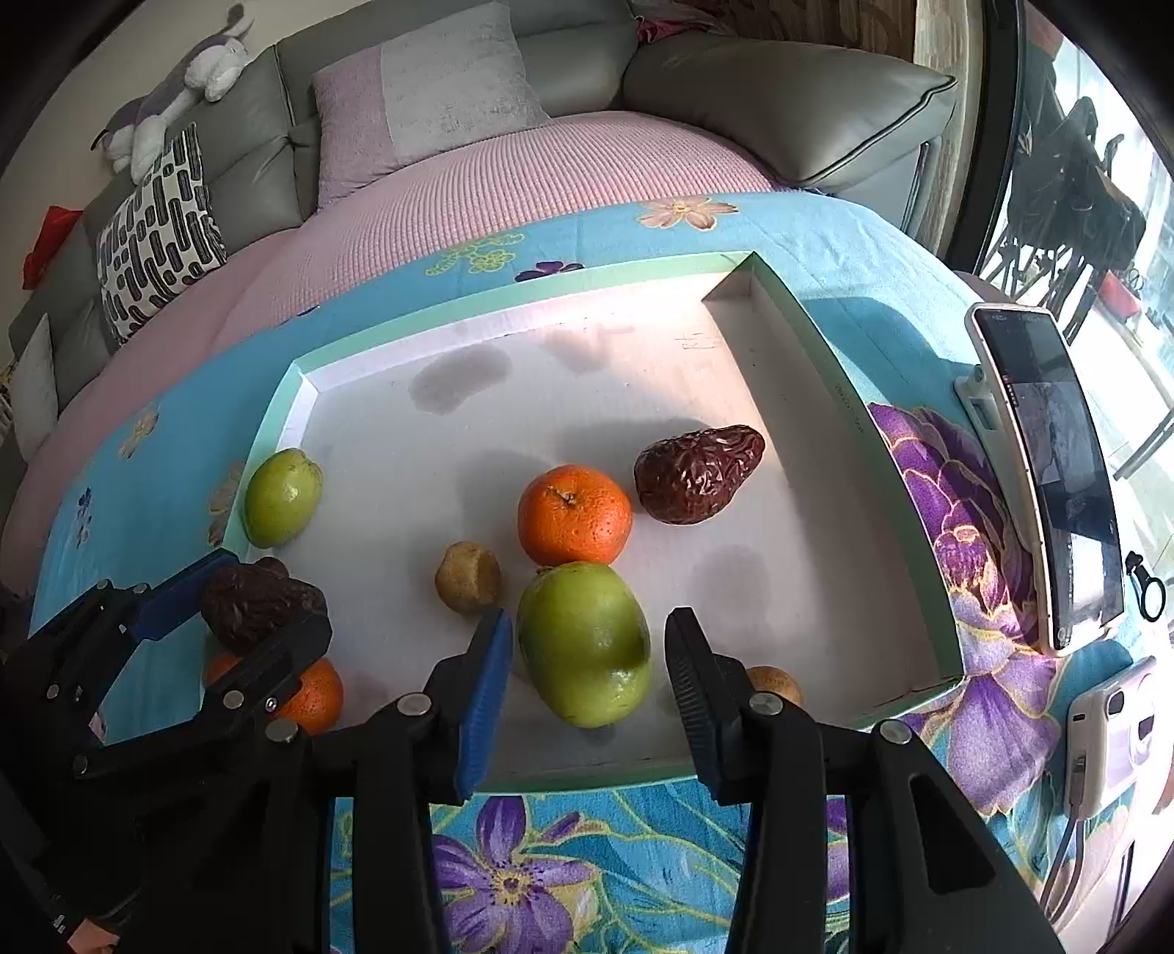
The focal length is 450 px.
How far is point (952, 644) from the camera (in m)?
0.105
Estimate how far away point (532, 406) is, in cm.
21.4
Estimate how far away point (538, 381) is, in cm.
22.2
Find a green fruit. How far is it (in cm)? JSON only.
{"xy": [583, 645], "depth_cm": 11.8}
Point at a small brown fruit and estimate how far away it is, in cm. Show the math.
Position in the image: (467, 576)
Edges: (435, 588), (500, 569)
Size in the image = √((500 − 435)² + (588 − 569)²) = 68 px
Physical size ≈ 2.5 cm
Distance = focal length × physical size / size in the image = 450 × 2.5 / 68 = 16.5 cm
